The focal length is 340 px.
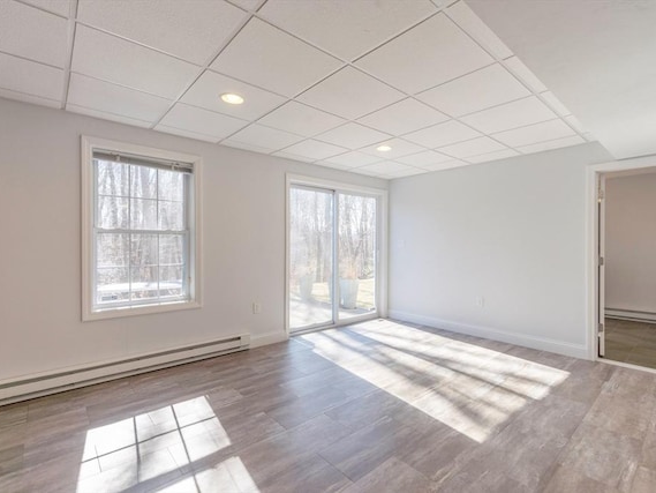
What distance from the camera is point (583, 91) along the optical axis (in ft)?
6.48

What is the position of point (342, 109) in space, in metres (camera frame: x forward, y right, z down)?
(2.84, 0.13, -1.16)

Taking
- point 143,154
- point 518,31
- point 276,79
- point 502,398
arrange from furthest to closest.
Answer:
point 143,154, point 502,398, point 276,79, point 518,31

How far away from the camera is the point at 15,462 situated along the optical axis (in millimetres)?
2102

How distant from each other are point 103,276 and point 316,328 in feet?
9.08

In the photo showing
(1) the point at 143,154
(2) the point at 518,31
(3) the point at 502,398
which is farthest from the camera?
(1) the point at 143,154

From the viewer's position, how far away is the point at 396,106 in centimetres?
276

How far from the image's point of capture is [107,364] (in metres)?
3.26

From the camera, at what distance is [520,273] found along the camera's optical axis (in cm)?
422

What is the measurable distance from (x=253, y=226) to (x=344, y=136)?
1.60m

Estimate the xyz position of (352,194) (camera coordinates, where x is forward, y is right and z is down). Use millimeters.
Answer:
(5475, 408, -848)

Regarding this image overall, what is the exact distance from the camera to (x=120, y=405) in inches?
109

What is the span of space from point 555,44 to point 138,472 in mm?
3123

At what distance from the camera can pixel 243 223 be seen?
4.19m

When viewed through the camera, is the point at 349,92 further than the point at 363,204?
No

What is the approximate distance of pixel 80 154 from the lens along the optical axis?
316 cm

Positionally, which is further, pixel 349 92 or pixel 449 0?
pixel 349 92

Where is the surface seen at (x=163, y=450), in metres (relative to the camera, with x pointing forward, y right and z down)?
(2.17, -1.03, 1.29)

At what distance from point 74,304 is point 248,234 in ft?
5.98

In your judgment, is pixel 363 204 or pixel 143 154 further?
pixel 363 204

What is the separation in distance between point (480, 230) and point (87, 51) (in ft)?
14.7

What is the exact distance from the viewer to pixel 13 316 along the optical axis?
9.45 ft

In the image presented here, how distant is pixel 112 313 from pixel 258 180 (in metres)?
2.14
